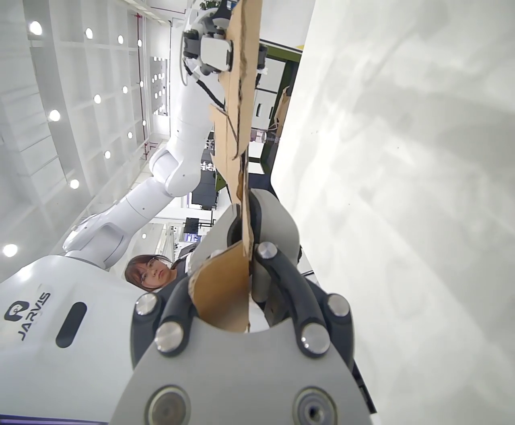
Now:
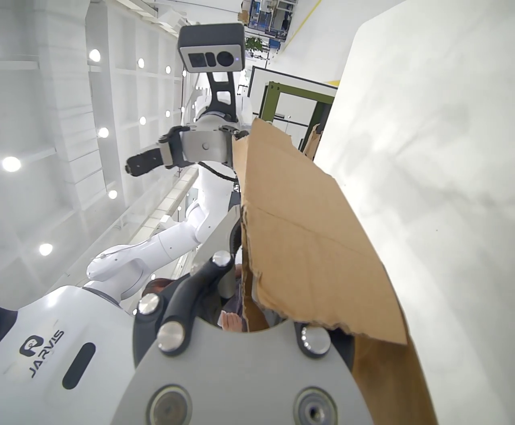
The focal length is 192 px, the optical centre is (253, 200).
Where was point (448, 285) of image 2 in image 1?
[409, 189]
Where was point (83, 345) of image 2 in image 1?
[74, 305]
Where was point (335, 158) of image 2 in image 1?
[306, 109]
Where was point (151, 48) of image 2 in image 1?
[99, 15]
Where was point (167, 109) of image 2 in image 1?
[123, 84]
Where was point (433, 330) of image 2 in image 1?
[400, 230]
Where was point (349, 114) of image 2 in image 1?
[317, 62]
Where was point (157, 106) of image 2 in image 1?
[112, 82]
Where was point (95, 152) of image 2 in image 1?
[48, 139]
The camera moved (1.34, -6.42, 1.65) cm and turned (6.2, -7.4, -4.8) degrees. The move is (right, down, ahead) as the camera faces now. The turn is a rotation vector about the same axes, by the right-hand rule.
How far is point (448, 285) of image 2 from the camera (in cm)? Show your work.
Match in image 1: (409, 189)
Lens distortion: too large to triangulate
Depth by eye ≈ 18.1 cm
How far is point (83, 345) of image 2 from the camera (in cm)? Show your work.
Match in image 1: (74, 305)
Lens distortion: too large to triangulate
Depth by eye ≈ 28.2 cm
